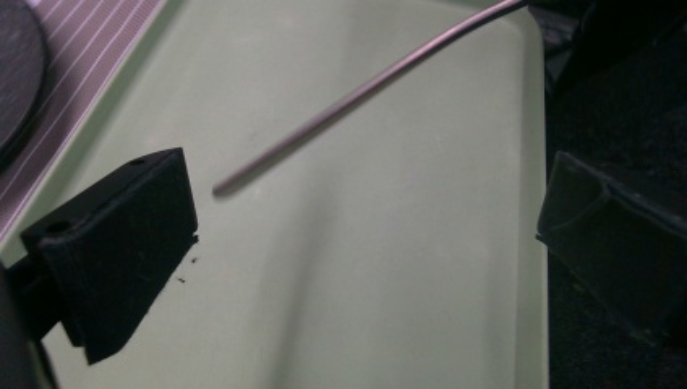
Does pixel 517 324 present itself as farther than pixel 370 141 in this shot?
No

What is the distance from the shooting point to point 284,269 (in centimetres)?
18.5

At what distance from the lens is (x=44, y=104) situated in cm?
21.4

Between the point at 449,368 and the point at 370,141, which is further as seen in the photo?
the point at 370,141

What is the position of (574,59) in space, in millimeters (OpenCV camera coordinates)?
(173, -102, 262)

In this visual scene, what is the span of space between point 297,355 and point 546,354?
0.400ft

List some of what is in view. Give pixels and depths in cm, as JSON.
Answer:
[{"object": "tray", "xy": [365, 308], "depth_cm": 18.1}]

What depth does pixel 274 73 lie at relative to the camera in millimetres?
236

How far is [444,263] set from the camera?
194mm

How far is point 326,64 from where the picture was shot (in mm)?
243

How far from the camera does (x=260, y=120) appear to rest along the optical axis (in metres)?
0.220

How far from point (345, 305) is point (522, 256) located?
4.08 inches

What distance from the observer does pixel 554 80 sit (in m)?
0.255

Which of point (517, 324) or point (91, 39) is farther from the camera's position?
point (91, 39)

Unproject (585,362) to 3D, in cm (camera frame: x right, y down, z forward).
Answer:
(13.6, 9.4, 19.6)

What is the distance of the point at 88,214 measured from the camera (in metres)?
0.059

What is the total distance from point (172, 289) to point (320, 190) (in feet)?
0.304

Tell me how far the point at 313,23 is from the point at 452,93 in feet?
0.371
